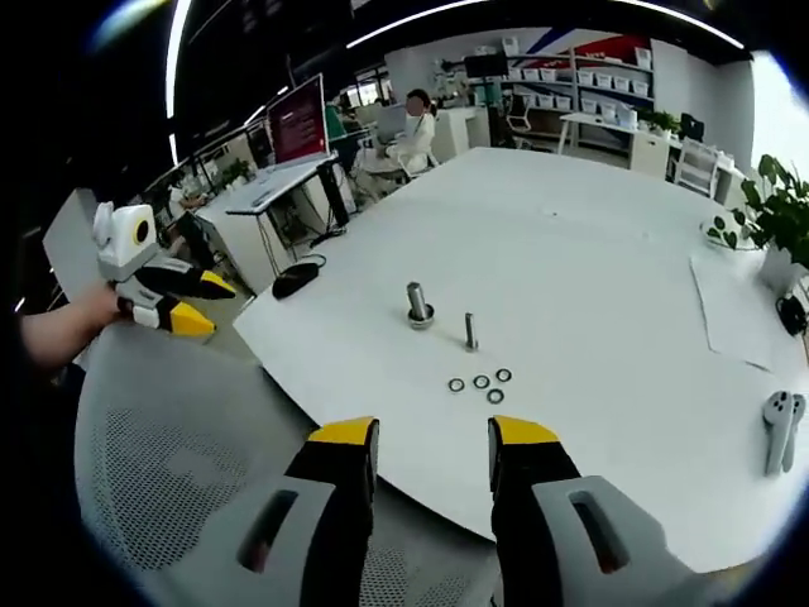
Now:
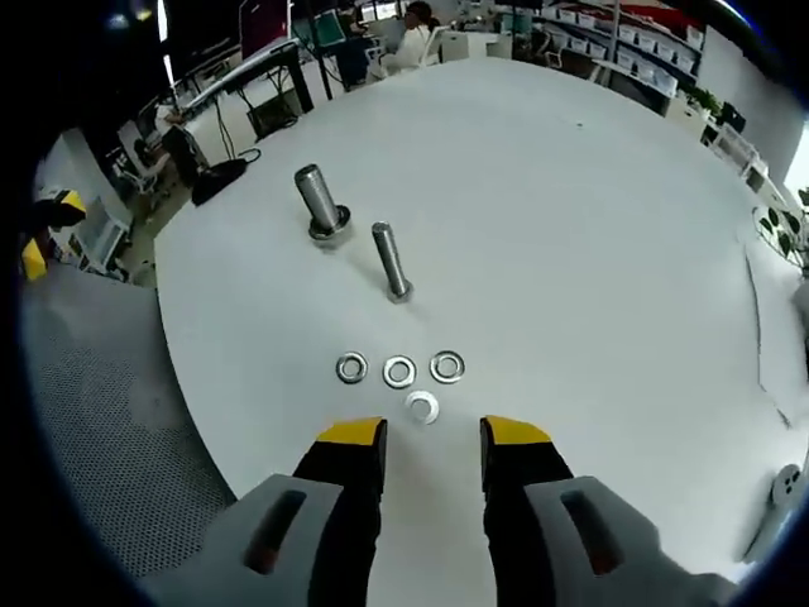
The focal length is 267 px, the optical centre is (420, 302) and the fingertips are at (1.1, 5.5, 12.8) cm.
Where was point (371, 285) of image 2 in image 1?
[454, 346]
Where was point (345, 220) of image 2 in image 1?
[431, 312]
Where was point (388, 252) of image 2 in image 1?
[471, 327]
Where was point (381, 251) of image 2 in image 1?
[467, 328]
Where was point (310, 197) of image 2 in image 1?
[415, 302]
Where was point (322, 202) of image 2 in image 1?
[420, 304]
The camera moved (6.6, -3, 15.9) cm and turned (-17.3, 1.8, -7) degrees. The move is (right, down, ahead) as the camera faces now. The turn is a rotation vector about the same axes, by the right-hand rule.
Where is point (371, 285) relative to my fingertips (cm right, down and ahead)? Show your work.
In image 1: (454, 346)
Lens distortion: small
Without the rotation = (454, 346) rotated by (17.3, -1.8, 7) degrees = (445, 268)
Parallax in x = 445 - 371 = 74 px
Pixels from centre = 445 - 420 = 25 px
Depth = (focal length * move right - pixels from centre * move ahead) / parallax = (267 * 6.6 - 25 * 15.9) / 74 = (1762.2 - 397.5) / 74 = 1364.7 / 74 = 18.4 cm
Right of the camera = (x - centre x) * depth / focal length = (371 - 420) * 18.4 / 267 = -3.4 cm
Down from the camera = (y - centre y) * depth / focal length = (285 - 302) * 18.4 / 267 = -1.2 cm
From the fingertips = (right, down, depth) - fingertips = (-3.4, -1.2, 18.4) - (1.1, 5.5, 12.8) = (-4.5, -6.7, 5.6) cm
Between the fingers? no
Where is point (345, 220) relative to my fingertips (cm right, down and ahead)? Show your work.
In image 1: (431, 312)
Lens distortion: small
Without the rotation = (431, 312) rotated by (17.3, -1.8, 7) degrees = (427, 231)
Parallax in x = 427 - 345 = 82 px
Pixels from centre = 427 - 420 = 7 px
Depth = (focal length * move right - pixels from centre * move ahead) / parallax = (267 * 6.6 - 7 * 15.9) / 82 = (1762.2 - 111.3) / 82 = 1650.9 / 82 = 20.1 cm
Right of the camera ~ -6.0 cm
Down from the camera ~ -6.5 cm
From the fingertips = (right, down, depth) - fingertips = (-6.0, -6.5, 20.1) - (1.1, 5.5, 12.8) = (-7.1, -12.0, 7.3) cm
Between the fingers? no
